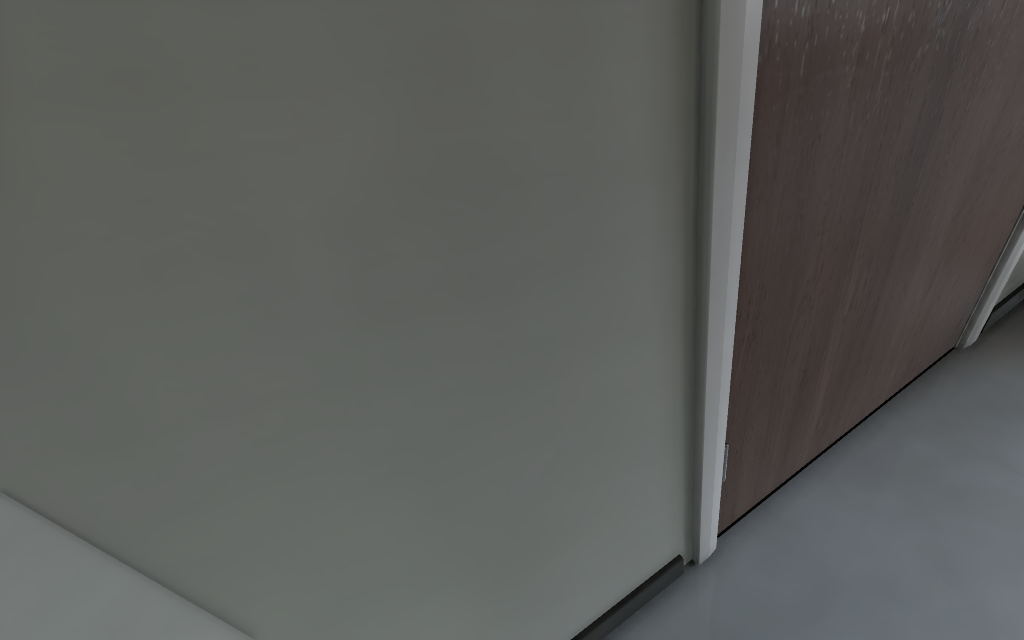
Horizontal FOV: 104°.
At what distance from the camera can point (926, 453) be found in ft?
2.606

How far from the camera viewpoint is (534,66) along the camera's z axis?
0.247 metres

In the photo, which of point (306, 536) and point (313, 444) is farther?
point (306, 536)

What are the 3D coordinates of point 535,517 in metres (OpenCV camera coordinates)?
(0.026, 0.222, 0.455)

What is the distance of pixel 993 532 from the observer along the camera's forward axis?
672 millimetres

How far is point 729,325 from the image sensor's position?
1.466ft

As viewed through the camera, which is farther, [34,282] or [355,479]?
[355,479]

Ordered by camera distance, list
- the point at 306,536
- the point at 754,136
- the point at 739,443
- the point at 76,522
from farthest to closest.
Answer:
the point at 739,443
the point at 754,136
the point at 306,536
the point at 76,522

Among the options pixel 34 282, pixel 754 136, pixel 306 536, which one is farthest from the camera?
pixel 754 136

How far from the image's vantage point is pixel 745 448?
0.649 m

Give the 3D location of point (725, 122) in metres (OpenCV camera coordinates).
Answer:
(0.168, -0.155, 0.317)

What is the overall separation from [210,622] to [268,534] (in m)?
0.081

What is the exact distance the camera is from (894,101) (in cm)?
43.5

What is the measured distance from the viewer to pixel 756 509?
0.789 meters

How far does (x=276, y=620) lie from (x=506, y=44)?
0.471 m

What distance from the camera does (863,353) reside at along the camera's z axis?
27.92 inches

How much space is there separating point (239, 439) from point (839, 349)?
807 millimetres

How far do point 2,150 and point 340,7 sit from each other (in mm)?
152

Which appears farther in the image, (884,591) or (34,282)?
(884,591)

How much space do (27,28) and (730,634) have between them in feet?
3.140

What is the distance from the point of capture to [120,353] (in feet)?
0.697

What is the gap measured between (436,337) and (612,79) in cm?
21.6

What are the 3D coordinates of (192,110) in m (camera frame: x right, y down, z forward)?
(-0.147, -0.096, 0.186)
